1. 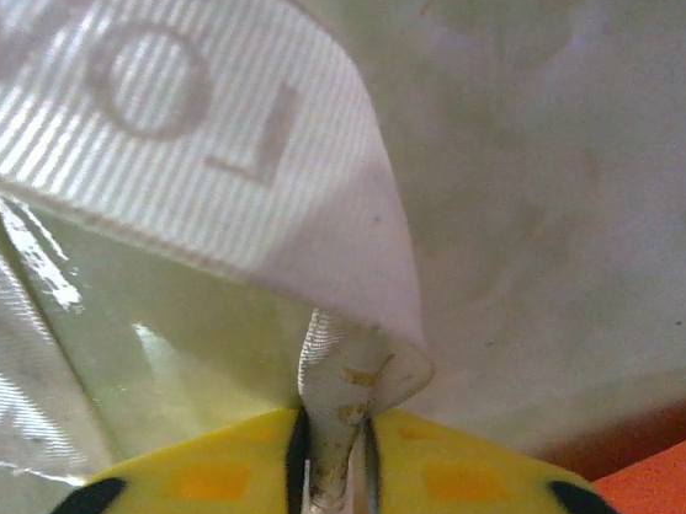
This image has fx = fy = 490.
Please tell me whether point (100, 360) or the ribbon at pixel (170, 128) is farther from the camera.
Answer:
point (100, 360)
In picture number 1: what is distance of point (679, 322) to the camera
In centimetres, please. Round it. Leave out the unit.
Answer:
9
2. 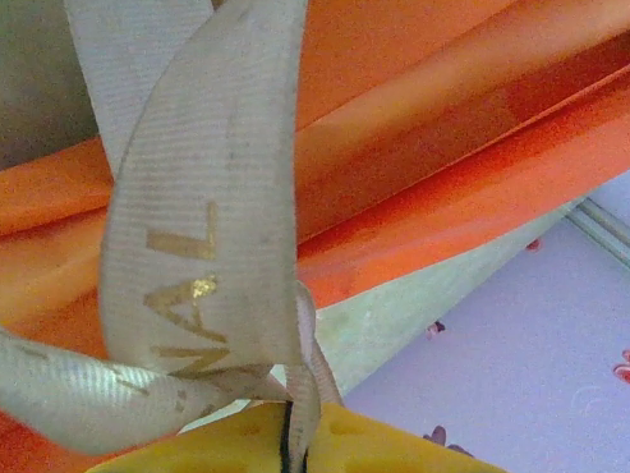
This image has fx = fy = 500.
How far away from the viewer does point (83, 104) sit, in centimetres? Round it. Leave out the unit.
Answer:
11
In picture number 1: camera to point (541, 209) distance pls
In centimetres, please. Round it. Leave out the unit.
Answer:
7
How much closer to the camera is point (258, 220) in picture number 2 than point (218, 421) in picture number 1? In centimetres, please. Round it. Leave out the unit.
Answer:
2
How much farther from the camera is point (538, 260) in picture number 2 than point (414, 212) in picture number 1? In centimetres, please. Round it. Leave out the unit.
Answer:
59
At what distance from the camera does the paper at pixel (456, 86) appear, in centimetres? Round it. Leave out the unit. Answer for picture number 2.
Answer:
13
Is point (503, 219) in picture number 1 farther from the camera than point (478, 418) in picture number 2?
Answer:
no
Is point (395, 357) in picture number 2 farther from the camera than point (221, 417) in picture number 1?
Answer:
yes
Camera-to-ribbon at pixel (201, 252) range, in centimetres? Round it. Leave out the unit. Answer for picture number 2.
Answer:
7
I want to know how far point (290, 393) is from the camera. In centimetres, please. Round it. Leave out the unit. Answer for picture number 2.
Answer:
7
